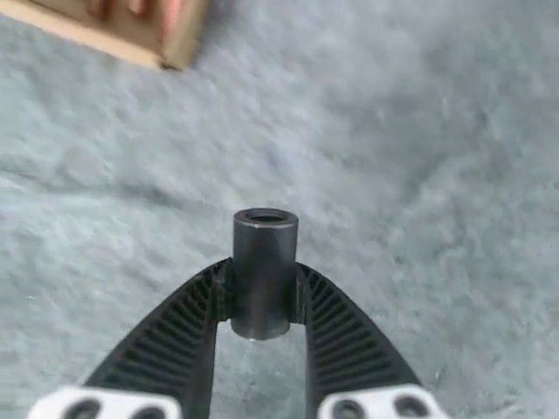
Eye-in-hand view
Euclidean distance the cardboard box near (180, 38) to the dark sleeve near (265, 253) (centimetres): 11
the cardboard box z distance from camera (centimetres): 17
the dark sleeve maximum length (centimetres): 4
